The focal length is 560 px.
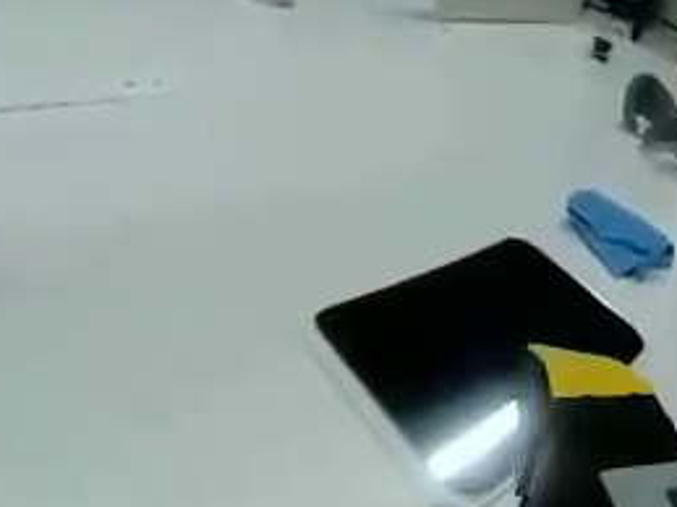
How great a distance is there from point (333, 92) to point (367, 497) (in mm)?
533

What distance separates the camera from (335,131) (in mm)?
597

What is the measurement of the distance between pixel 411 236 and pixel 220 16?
2.105ft

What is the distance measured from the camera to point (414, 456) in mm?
294

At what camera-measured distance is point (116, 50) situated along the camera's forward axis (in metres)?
0.673

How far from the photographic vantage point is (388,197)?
1.677 feet

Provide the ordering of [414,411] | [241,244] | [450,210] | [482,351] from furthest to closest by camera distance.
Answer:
[450,210] > [241,244] > [482,351] > [414,411]

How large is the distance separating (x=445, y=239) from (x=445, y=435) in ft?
0.668

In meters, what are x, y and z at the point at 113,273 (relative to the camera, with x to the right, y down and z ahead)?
(-0.149, 0.016, 0.353)

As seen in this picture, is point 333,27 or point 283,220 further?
point 333,27

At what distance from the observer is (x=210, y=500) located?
0.249 m

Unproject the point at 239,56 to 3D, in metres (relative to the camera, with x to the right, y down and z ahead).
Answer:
(-0.137, -0.279, 0.743)

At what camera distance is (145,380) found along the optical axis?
294 mm

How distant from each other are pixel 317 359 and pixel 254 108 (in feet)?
1.186

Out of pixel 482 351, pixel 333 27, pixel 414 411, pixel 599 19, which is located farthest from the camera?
pixel 599 19

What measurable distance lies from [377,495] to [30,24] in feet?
2.670

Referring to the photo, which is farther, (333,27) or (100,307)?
(333,27)

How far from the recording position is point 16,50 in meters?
0.614

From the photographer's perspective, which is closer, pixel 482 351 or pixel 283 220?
pixel 482 351

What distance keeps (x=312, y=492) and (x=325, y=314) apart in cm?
12.9

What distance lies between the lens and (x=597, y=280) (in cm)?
46.7

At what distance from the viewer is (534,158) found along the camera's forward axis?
65.3 cm

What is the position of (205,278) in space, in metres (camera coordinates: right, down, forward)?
(-0.090, 0.018, 0.372)
